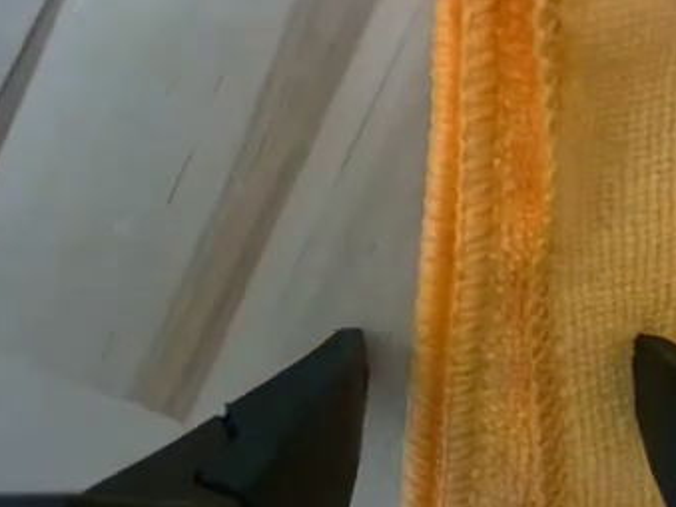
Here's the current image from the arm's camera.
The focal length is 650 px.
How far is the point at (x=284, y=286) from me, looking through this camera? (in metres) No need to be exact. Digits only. 0.10
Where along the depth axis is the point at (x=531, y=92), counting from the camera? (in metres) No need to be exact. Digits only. 0.09
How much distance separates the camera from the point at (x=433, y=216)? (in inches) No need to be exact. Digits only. 4
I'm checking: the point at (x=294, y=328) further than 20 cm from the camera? no
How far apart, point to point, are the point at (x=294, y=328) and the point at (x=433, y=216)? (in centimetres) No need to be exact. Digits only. 3
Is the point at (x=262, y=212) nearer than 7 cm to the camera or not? no
